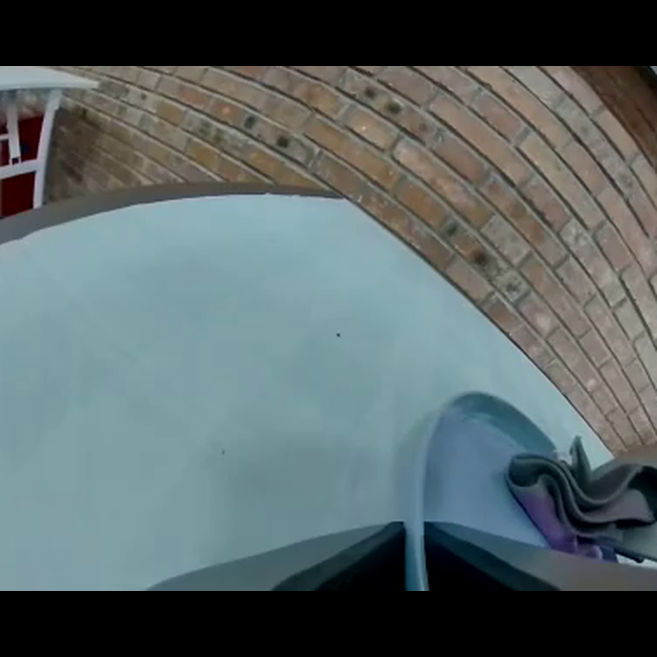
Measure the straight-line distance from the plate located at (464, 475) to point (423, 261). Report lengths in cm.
approx. 49.1 centimeters

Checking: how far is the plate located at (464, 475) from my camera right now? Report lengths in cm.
approx. 12.2 centimeters

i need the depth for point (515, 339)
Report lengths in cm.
approx. 51.6 centimeters

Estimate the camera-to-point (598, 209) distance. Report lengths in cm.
approx. 35.1 centimeters

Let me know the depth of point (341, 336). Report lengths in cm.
approx. 19.2 centimeters

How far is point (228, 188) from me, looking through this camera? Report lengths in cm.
approx. 28.8 centimeters

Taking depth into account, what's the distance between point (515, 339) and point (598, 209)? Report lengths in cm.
approx. 35.0 centimeters

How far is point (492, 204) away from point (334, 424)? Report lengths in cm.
approx. 54.3 centimeters

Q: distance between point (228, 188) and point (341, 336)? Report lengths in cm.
approx. 22.2 centimeters

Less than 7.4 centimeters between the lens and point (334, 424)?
nope

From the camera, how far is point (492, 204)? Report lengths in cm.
approx. 45.0 centimeters

